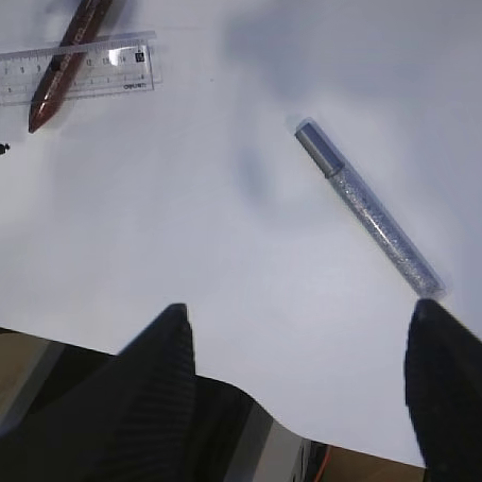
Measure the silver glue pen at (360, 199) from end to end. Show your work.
Physical span ≈ 13.1 cm
Edges: (300, 123), (438, 298)
Span in the image = √((438 - 300)² + (298 - 123)²) = 223 px
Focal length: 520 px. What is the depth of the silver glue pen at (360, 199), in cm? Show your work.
Depth = focal length · physical span / span in the image = 520 · 13.1 / 223 = 30.5 cm
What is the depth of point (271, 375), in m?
0.335
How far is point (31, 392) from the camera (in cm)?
64.8
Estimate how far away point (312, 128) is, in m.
0.298
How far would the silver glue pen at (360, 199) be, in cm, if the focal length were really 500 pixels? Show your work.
Depth = focal length · physical span / span in the image = 500 · 13.1 / 223 = 29.4 cm
